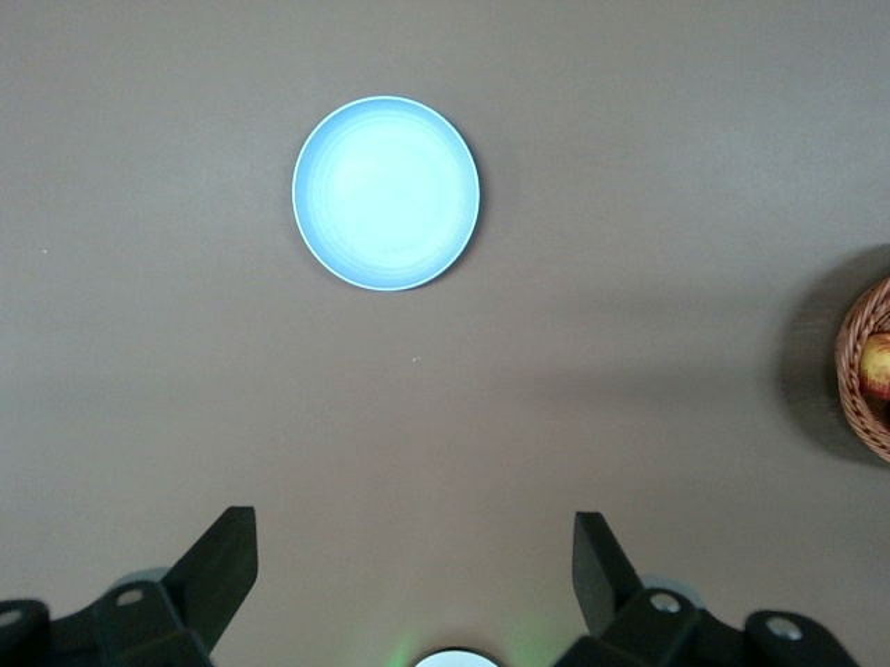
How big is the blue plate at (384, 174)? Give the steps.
True size ≈ 19.9 cm
Edges: (386, 96), (386, 289)
Apparent size = 289 - 96 = 193 px
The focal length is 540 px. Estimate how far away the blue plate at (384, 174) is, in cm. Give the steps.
Depth = focal length * true size / apparent size = 540 * 19.9 / 193 = 55.7 cm
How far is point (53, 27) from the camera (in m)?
0.575
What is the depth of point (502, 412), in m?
0.627
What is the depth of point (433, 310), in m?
0.608
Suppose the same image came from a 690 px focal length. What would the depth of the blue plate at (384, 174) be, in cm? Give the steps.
Depth = focal length * true size / apparent size = 690 * 19.9 / 193 = 71.1 cm
